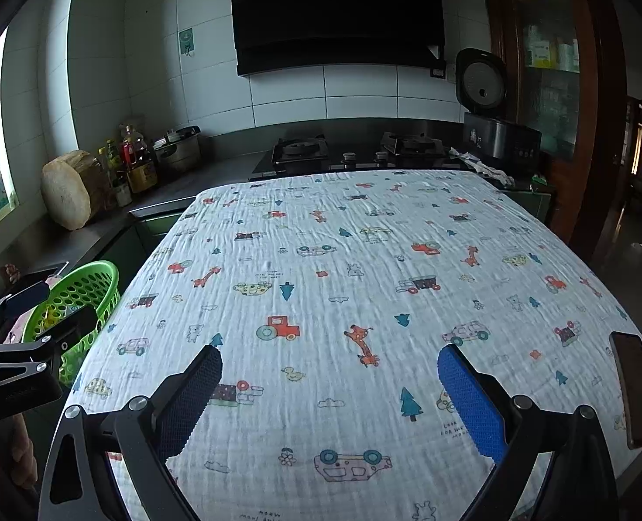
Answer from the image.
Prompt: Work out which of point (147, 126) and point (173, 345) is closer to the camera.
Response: point (173, 345)

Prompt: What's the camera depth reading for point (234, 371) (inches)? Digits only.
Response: 9.2

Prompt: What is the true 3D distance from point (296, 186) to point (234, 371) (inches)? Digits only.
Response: 19.5

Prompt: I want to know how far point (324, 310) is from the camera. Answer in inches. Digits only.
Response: 11.5

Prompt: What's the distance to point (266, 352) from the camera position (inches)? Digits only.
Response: 9.8

